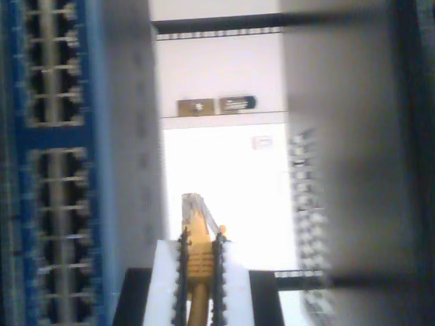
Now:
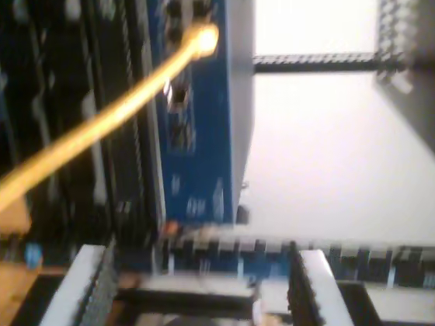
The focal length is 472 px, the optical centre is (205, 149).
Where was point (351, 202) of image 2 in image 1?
out of view
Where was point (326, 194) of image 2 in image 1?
out of view
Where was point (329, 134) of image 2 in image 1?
out of view
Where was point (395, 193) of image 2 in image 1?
out of view
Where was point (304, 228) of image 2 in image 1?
out of view
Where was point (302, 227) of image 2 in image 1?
out of view
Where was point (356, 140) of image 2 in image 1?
out of view
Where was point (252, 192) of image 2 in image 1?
out of view
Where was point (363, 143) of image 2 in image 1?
out of view
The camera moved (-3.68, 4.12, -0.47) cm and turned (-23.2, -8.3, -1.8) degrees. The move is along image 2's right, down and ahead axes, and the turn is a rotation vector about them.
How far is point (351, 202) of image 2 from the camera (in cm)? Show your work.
In image 1: out of view, so can't triangulate
Estimated depth: about 231.1 cm
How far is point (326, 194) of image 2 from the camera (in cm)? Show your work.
In image 1: out of view, so can't triangulate
Estimated depth: about 228.2 cm
